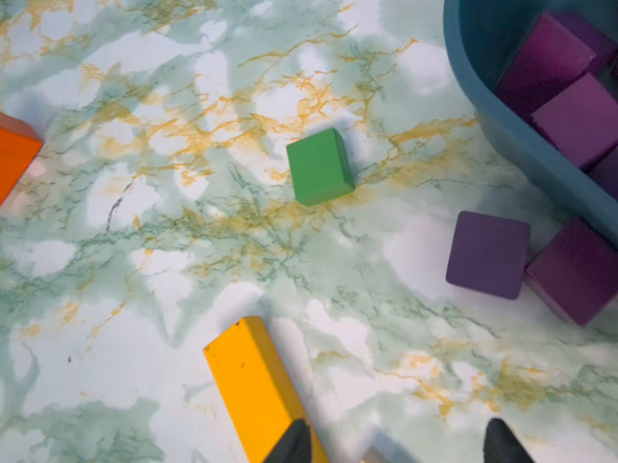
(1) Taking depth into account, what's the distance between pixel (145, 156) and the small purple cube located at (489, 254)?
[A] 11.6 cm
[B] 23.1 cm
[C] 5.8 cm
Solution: B
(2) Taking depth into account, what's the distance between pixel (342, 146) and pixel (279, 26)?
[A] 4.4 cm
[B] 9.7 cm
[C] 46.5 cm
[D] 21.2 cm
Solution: B
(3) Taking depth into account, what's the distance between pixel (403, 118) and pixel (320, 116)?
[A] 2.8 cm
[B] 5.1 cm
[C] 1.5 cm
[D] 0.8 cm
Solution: B
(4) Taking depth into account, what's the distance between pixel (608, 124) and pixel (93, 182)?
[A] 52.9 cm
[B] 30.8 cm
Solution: B
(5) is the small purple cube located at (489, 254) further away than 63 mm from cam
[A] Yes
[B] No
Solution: A
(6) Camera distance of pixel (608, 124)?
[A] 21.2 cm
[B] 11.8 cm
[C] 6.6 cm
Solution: B
